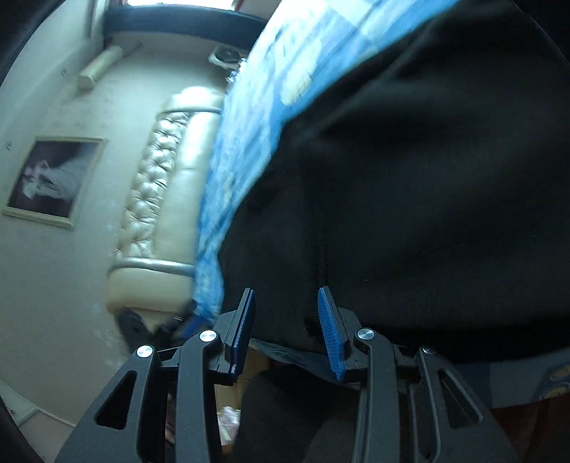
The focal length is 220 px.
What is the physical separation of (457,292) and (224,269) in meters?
0.34

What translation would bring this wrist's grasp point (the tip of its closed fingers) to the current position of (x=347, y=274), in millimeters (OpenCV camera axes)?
(35, -16, 0)

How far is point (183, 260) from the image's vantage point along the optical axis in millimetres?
1033

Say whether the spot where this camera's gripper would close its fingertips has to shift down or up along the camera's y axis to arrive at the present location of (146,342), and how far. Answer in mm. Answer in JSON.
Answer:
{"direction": "down", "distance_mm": 105}

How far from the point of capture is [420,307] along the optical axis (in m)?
0.08

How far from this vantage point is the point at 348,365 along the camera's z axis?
0.07 m

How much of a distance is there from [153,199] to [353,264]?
1330 millimetres

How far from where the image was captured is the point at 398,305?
0.308 feet

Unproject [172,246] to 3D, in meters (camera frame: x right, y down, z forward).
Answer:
(-0.604, 0.033, 1.040)

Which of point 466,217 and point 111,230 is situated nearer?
point 466,217

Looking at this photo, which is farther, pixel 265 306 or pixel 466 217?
pixel 265 306

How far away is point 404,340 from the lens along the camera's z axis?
0.300 feet

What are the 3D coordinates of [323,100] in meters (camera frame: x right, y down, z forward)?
(0.032, -0.123, 0.162)

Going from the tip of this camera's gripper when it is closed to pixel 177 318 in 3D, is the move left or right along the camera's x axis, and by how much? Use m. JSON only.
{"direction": "left", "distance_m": 0.143}

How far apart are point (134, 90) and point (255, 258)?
8.245 ft

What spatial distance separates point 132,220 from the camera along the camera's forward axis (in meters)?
1.04

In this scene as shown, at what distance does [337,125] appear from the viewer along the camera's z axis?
0.14m

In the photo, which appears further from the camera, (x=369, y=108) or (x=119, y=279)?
(x=119, y=279)

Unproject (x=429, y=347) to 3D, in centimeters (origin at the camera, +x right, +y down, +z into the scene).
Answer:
(5.7, 4.3, 6.6)

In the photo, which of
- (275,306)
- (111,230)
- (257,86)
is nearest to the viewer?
(275,306)

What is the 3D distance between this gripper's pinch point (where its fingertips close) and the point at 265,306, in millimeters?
96

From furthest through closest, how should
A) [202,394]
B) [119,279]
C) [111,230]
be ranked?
1. [111,230]
2. [119,279]
3. [202,394]

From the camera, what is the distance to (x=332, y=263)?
0.468 ft

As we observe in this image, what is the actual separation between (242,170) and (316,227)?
1.172ft

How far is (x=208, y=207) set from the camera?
98.2 cm

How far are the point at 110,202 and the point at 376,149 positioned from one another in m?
1.70

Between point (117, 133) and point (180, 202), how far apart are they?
44.51 inches
